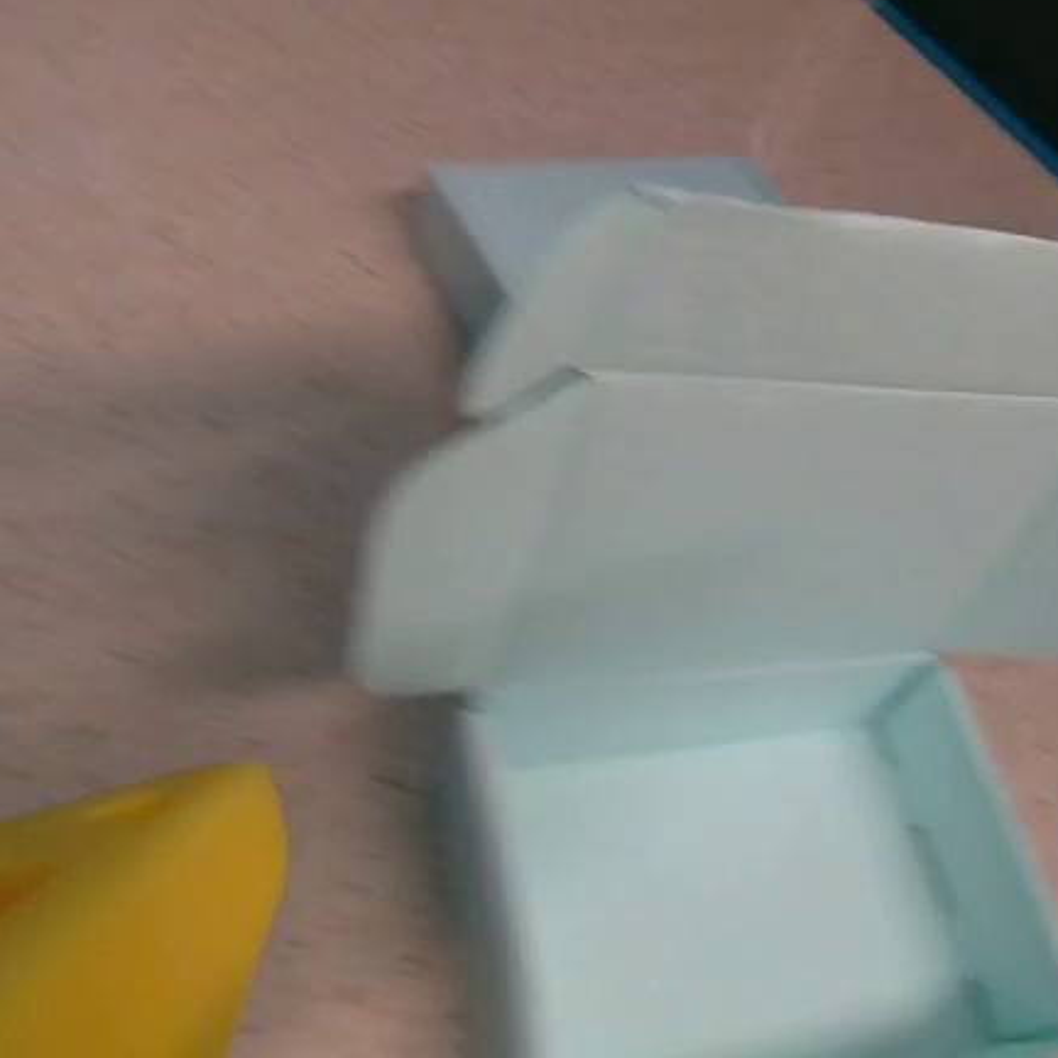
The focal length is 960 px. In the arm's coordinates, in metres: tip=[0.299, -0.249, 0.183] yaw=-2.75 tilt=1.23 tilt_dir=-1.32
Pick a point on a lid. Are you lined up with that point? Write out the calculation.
Lid: pixel (860, 446)
Where the gripper would land if it went straight down: below the image
Gap right in the image ~ 0.060 m
Gap up in the image ~ 0.109 m
Image right, in the arm's axes = (cos(yaw), sin(yaw)) = (cos(-2.75), sin(-2.75)) = (-0.924, -0.382)
Image up, in the arm's axes = (-sin(yaw), cos(yaw)) = (0.382, -0.924)
Move = gap right * image right + gap up * image up = 0.060 * (-0.924, -0.382) + 0.109 * (0.382, -0.924) = (-0.014, -0.124) m
Goal = tip + move = (0.299, -0.249) + (-0.014, -0.124) = (0.285, -0.373) m
Distance to move = sqrt((-0.014)**2 + (-0.124)**2) = 0.125 m
Lined up (within 0.02 m)? 0.125 >= 0.02, so no
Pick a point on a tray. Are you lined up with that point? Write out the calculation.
Tray: pixel (716, 863)
Where the gripper would land if it went straight down: below the image
Gap right in the image ~ 0.077 m
Gap up in the image ~ 0.061 m
Image right, in the arm's axes = (cos(yaw), sin(yaw)) = (cos(-2.75), sin(-2.75)) = (-0.924, -0.382)
Image up, in the arm's axes = (-sin(yaw), cos(yaw)) = (0.382, -0.924)
Move = gap right * image right + gap up * image up = 0.077 * (-0.924, -0.382) + 0.061 * (0.382, -0.924) = (-0.048, -0.086) m
Goal = tip + move = (0.299, -0.249) + (-0.048, -0.086) = (0.251, -0.335) m
Distance to move = sqrt((-0.048)**2 + (-0.086)**2) = 0.098 m
Lined up (within 0.02 m)? 0.098 >= 0.02, so no
